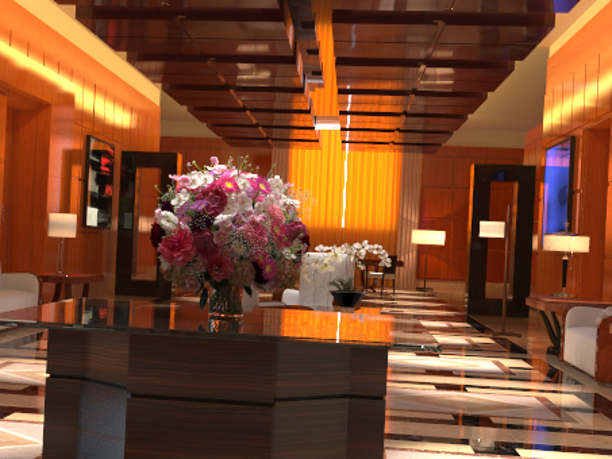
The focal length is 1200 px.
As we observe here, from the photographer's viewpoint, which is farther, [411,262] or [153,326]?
[411,262]

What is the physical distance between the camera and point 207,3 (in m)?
11.3

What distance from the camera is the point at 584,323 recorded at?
38.6 feet

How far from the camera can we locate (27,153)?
51.0 ft

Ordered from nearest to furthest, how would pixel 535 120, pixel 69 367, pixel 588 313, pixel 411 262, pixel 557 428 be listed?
pixel 69 367 < pixel 557 428 < pixel 588 313 < pixel 535 120 < pixel 411 262

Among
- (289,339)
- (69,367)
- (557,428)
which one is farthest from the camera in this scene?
(557,428)

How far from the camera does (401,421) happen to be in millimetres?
7398

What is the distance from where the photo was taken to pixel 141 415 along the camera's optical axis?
4.20m

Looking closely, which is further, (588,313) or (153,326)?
(588,313)

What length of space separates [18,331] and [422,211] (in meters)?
20.6

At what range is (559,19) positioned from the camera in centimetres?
1644

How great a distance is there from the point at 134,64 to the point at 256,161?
16.5 meters

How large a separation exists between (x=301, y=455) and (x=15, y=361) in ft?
18.0

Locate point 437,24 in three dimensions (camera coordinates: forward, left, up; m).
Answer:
(12.16, -1.28, 2.03)

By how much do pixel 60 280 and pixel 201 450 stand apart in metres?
9.85

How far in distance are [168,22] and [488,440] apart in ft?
22.5

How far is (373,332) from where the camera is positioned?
14.5ft

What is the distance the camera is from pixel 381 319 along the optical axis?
5.27 metres

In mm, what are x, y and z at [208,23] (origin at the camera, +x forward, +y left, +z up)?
(12379, 1008, 2132)

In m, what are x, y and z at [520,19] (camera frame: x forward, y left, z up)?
(12.13, -2.09, 2.06)

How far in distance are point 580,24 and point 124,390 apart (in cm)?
1295

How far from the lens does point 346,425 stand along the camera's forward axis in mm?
4567

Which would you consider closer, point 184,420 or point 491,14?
point 184,420
